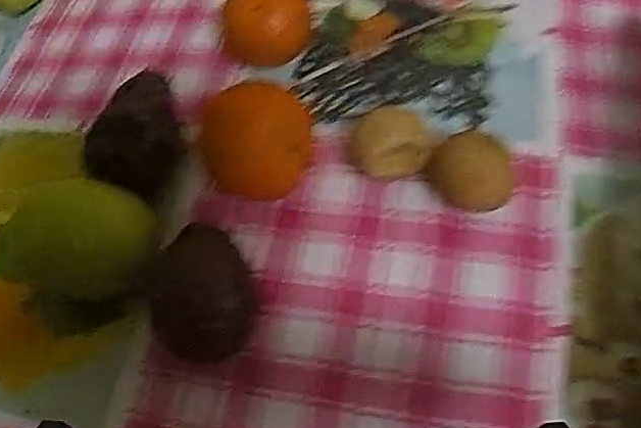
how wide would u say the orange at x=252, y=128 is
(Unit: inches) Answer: 1.4 inches
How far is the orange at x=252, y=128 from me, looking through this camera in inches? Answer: 7.3 inches
